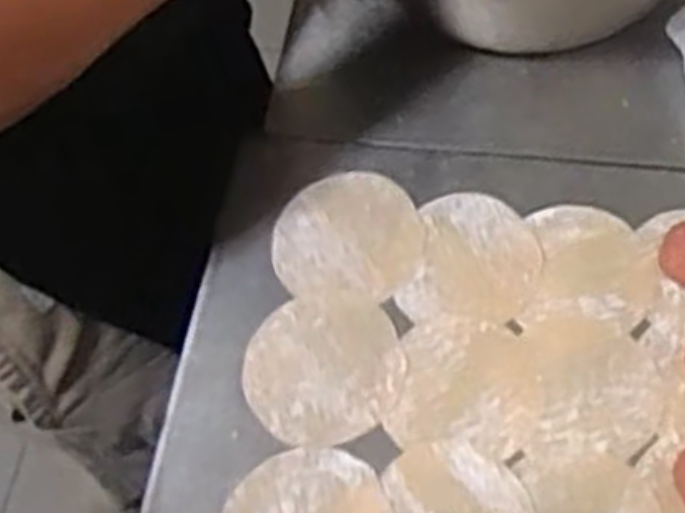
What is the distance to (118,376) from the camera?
0.767 m

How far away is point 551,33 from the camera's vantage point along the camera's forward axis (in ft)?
2.061

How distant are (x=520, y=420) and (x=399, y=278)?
10.2cm

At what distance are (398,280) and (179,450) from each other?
144 mm

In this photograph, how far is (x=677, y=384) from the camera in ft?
1.825

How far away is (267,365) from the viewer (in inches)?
23.18

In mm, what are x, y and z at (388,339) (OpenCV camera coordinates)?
(25, 44, 589)

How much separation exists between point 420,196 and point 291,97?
10.5cm

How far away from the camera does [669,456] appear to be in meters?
0.542

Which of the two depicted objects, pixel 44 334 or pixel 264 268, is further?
pixel 44 334

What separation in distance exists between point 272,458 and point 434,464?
3.21 inches

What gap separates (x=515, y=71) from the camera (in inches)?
25.76

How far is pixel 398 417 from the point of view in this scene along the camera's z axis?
1.865ft

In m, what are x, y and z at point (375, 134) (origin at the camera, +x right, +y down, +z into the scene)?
(0.020, -0.072, 0.655)

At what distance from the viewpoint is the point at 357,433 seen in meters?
0.566

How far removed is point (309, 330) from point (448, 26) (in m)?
0.190

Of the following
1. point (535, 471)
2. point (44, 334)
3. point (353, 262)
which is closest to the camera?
point (535, 471)

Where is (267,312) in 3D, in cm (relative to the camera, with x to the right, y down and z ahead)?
(-4.0, 3.0, 60.3)

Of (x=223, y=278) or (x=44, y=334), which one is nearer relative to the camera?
(x=223, y=278)

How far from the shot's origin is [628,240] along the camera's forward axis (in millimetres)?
594

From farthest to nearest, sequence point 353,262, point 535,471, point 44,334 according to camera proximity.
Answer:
point 44,334, point 353,262, point 535,471

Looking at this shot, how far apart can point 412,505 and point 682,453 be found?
135 mm
